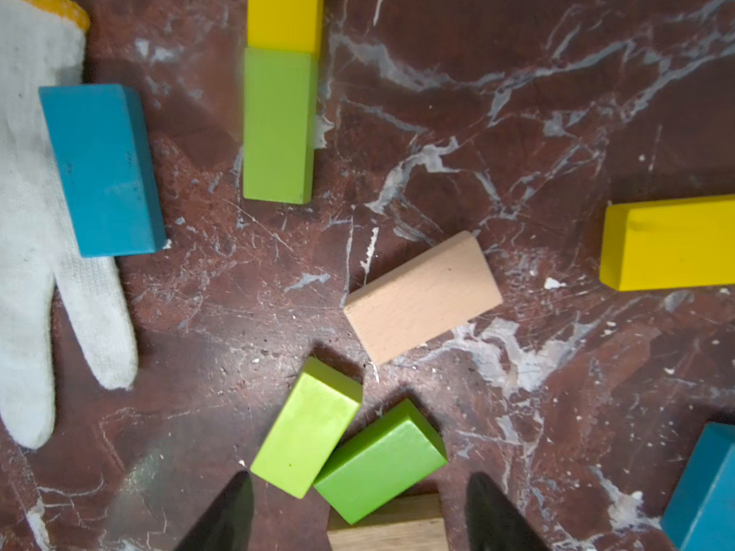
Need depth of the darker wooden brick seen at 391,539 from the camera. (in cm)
It's roughly 18.2 centimetres from the lens.
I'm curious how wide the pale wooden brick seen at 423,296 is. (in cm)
The pale wooden brick seen at 423,296: about 3.2 centimetres.
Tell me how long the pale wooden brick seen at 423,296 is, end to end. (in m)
Roughly 0.059 metres at its longest.
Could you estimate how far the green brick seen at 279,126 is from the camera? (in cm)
I'd estimate 13.5 centimetres.
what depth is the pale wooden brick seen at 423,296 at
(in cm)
It's roughly 14.7 centimetres from the lens.
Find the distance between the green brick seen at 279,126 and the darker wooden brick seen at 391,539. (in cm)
18.7 centimetres
